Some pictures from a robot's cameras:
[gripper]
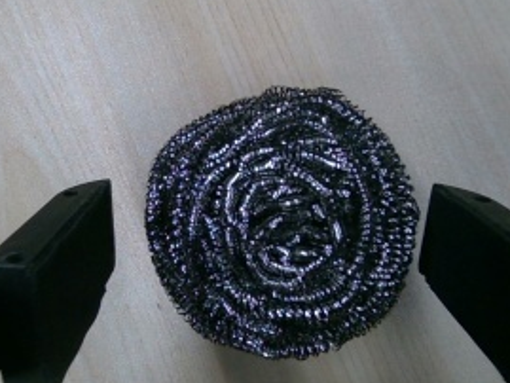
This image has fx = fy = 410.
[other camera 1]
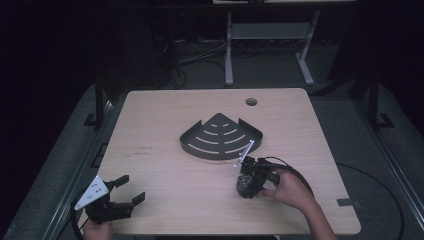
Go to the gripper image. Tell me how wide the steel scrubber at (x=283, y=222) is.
About 5.5 cm

